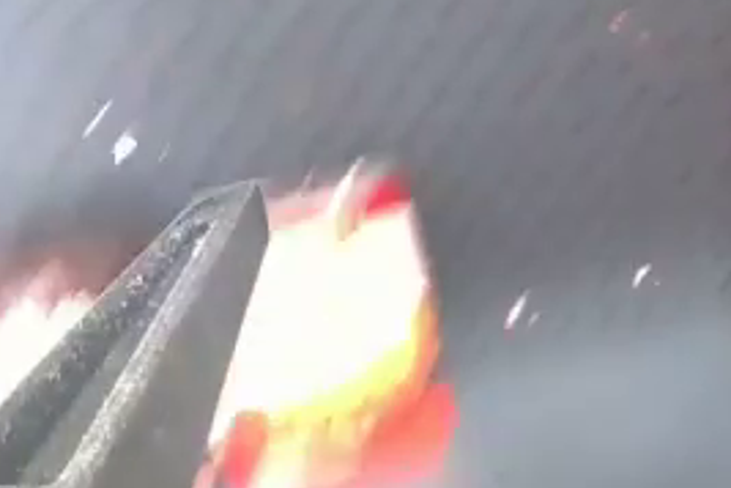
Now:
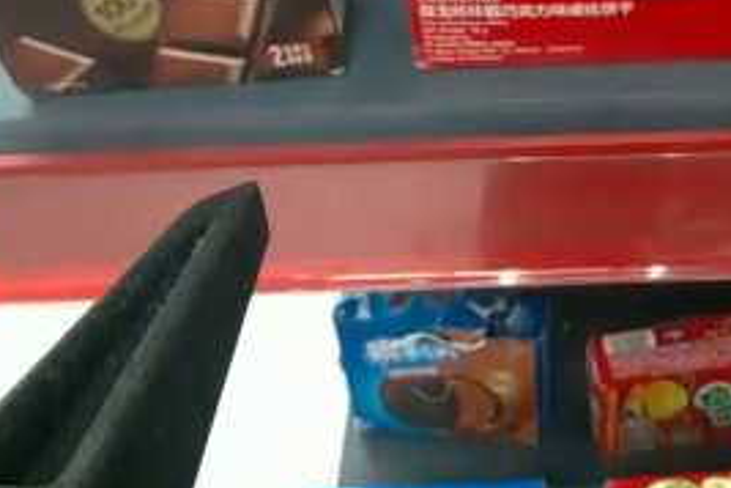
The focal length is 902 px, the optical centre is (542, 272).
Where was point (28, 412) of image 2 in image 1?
on the gripper
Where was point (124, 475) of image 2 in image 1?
on the gripper
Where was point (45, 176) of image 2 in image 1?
out of view
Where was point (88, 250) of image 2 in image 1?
out of view
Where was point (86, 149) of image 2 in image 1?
out of view
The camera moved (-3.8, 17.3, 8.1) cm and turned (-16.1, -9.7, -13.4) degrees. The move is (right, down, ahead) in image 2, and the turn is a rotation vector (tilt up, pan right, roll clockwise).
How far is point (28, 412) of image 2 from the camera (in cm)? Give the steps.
Same point in image 1: it moves with the camera, so can't triangulate
Depth by eye ~ 8.6 cm
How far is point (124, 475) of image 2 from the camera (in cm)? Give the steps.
Same point in image 1: it moves with the camera, so can't triangulate
Depth by eye ~ 8.6 cm
